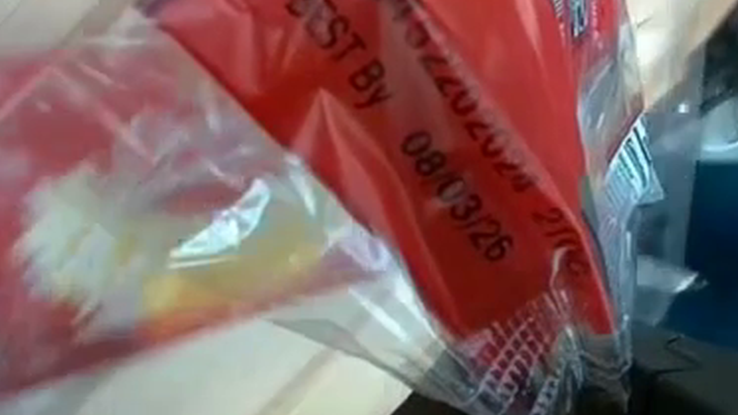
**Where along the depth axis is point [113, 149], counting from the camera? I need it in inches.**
Looks like 8.7 in.

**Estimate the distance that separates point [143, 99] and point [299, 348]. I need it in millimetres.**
The distance is about 140 mm.

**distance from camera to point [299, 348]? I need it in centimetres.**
The camera is 30.7 cm from point [299, 348].

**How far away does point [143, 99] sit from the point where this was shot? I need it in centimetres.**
About 21.8 cm.

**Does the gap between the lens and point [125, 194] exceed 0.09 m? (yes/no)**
yes

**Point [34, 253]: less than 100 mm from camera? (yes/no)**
no

